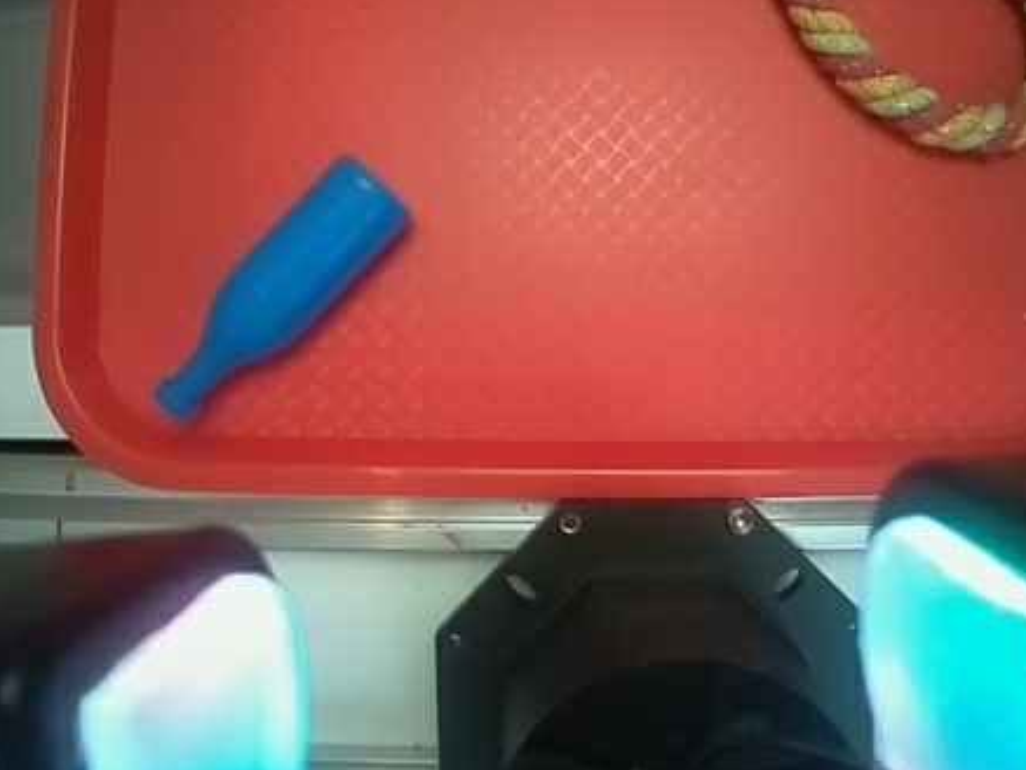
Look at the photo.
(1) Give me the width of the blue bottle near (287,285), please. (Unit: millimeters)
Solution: Roughly 33mm.
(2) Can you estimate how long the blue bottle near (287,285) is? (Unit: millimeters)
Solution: Best guess, 116mm.
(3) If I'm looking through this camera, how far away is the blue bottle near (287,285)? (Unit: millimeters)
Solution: 270mm or so.
